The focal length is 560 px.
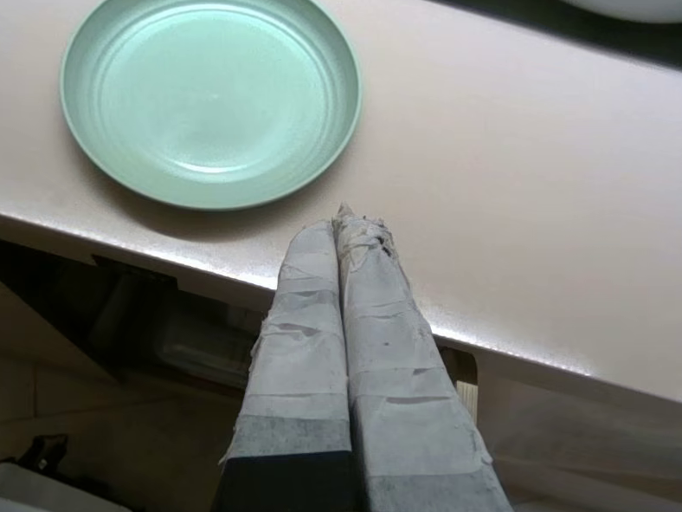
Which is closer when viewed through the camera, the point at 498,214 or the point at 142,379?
the point at 498,214

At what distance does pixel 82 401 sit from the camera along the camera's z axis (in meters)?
1.168

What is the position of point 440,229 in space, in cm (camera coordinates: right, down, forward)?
(6.7, -1.8, 39.2)

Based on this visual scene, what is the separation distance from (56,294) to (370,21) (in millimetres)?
494

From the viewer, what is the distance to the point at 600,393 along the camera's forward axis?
1.280ft

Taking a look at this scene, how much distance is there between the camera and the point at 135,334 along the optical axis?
1.075 m

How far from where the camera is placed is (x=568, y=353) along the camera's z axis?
37.1cm

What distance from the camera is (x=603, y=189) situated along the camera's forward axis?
432 mm

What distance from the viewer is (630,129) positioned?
461mm

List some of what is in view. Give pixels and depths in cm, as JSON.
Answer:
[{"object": "dish", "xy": [211, 85], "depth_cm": 40.5}]

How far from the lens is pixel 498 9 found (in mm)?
490

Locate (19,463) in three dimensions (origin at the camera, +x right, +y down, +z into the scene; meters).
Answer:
(-0.559, 0.360, 0.920)

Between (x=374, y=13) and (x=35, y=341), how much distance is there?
2.327 feet

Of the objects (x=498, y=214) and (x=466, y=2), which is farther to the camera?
(x=466, y=2)

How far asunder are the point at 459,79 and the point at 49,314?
519 millimetres

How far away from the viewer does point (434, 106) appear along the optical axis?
1.426 feet

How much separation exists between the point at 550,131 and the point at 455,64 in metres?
0.090
